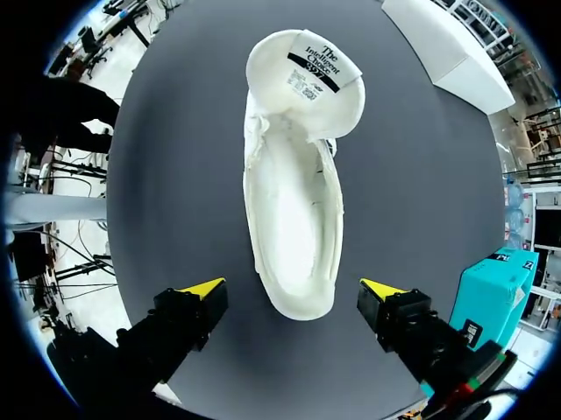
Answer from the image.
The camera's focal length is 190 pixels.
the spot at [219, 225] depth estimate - 223 mm
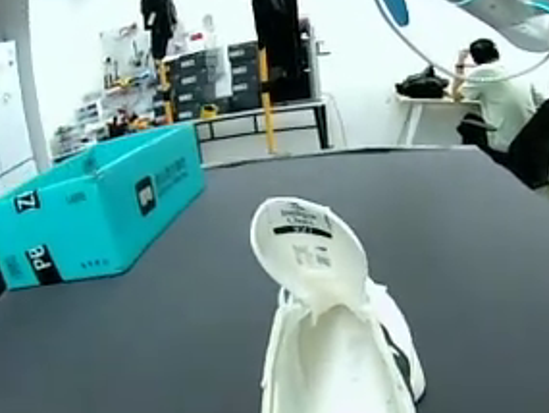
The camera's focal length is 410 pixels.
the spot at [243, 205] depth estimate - 772 mm
